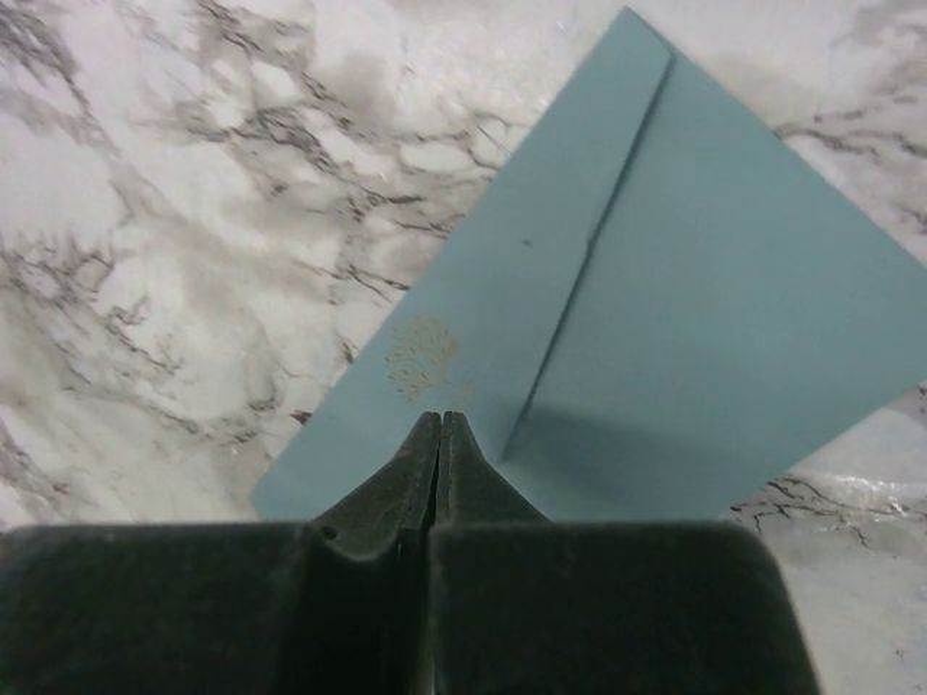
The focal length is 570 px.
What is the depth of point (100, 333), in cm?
26.4
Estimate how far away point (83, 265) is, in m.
0.259
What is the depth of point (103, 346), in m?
0.266
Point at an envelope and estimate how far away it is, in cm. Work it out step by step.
Position in the image: (661, 312)
Opposite edges: (437, 256), (747, 495)
Apparent size = sqrt((747 - 437)^2 + (495 - 256)^2) = 391 px
Physical size: about 11.0 cm
Distance from the camera = focal length * physical size / apparent size = 570 * 11.0 / 391 = 16.0 cm
